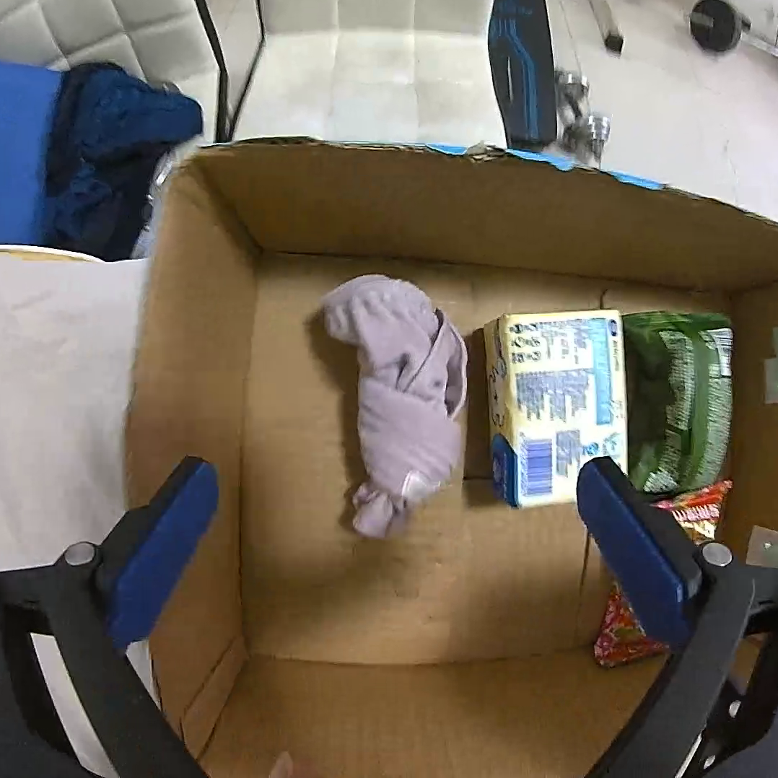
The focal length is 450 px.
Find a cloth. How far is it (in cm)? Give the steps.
Pixel: (403, 399)
Edges: (384, 276), (419, 503)
Size in the image = sqrt((419 - 384)^2 + (503 - 276)^2) = 230 px
Real size ≈ 9.8 cm
Depth = focal length * real size / size in the image = 450 * 9.8 / 230 = 19.2 cm
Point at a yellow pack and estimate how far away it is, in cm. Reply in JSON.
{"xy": [558, 403], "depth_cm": 18.5}
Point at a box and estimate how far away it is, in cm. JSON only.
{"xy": [196, 345], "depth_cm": 15.8}
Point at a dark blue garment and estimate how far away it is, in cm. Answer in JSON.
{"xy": [117, 143], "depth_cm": 48.4}
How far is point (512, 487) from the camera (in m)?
0.186
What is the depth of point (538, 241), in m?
0.197
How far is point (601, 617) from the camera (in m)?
0.207
